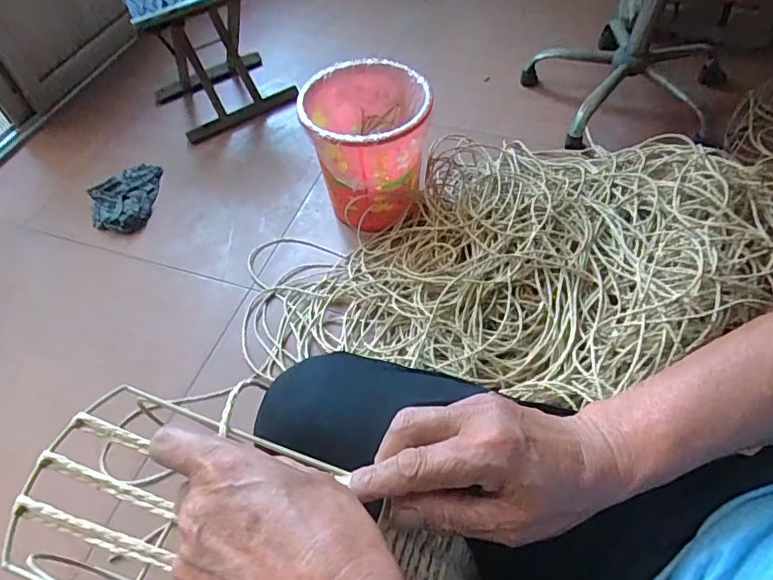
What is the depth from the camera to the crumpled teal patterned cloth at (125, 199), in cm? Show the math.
Edge pixels: (86, 192), (158, 192)
Actual size across the view ≈ 16.4 cm
Size in pixels = 158 - 86 = 72 px
Focal length ≈ 520 px
Depth = focal length × actual size / size in pixels = 520 × 16.4 / 72 = 118.4 cm
